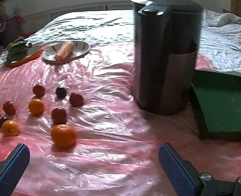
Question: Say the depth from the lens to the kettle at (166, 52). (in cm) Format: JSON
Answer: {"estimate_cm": 22.9}

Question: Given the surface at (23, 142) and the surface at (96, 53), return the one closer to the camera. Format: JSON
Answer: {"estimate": "surface at (23, 142)"}

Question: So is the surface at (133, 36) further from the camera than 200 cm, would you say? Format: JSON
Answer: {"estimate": false}

